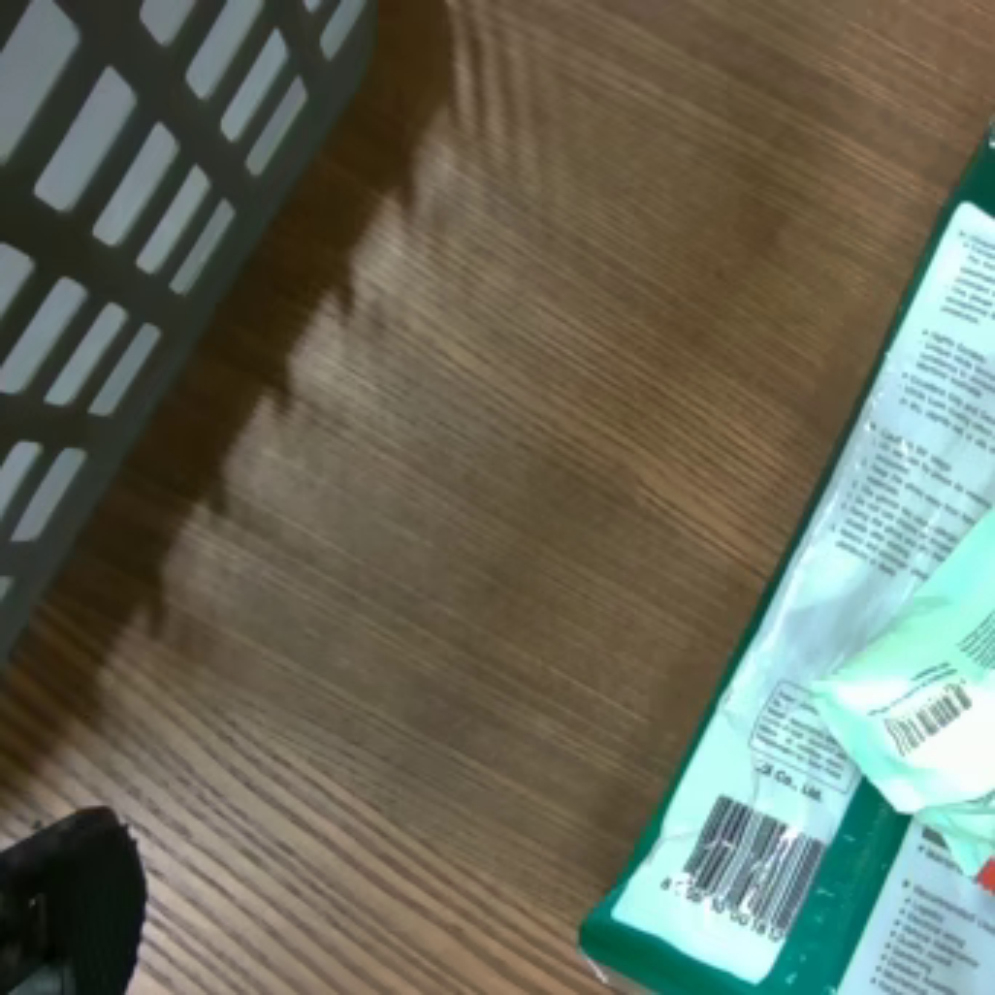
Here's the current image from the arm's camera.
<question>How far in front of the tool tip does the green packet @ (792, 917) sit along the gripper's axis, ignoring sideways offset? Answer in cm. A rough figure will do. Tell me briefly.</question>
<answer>That'd be 12 cm.</answer>
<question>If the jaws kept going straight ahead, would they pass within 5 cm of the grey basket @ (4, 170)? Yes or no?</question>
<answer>No</answer>
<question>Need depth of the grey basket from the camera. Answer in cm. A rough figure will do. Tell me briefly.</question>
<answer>17 cm.</answer>
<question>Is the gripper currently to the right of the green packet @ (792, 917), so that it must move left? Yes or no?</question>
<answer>No</answer>
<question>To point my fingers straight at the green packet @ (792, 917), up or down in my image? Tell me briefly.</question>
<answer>Head down to aim at the green packet @ (792, 917).</answer>
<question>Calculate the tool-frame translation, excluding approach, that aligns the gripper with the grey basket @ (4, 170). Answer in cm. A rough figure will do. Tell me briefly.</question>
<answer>You'd move 11 cm to the left and 6 cm up.</answer>
